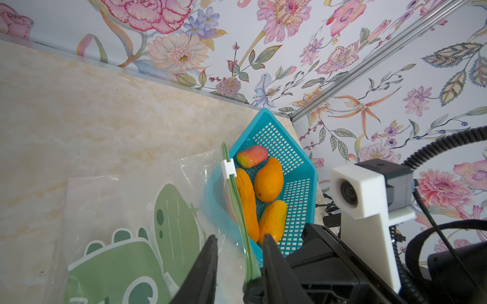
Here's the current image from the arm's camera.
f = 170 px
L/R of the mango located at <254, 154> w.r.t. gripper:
right
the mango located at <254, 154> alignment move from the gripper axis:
right: 3.7 cm / down: 14.2 cm
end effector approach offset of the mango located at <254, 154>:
35.6 cm
